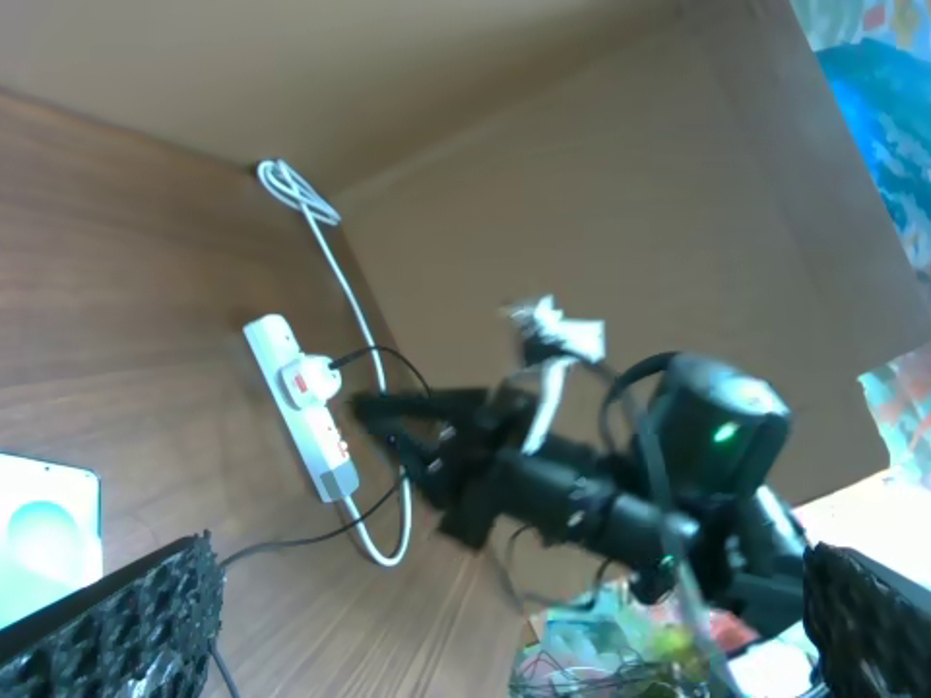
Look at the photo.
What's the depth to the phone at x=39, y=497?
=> 35.6 centimetres
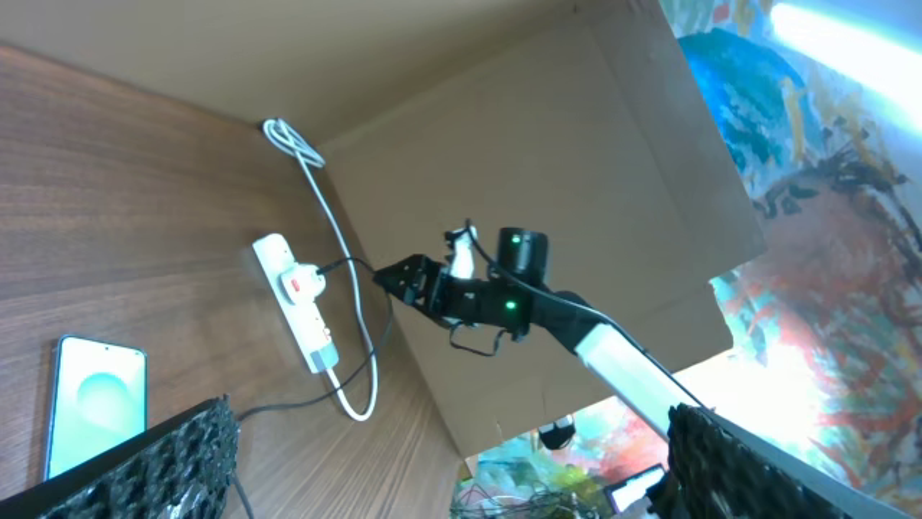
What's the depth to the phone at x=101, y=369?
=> 35.6 centimetres
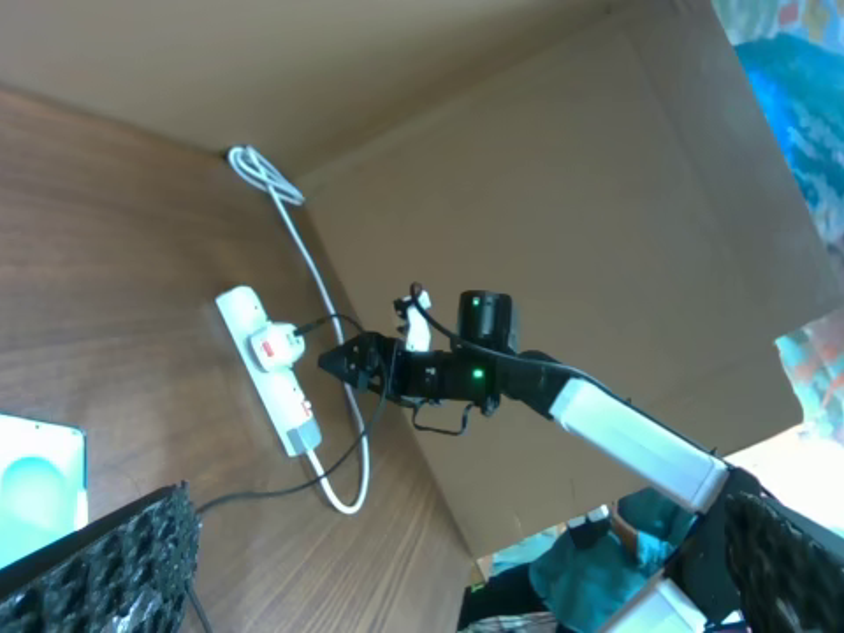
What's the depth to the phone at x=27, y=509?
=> 34.0 centimetres
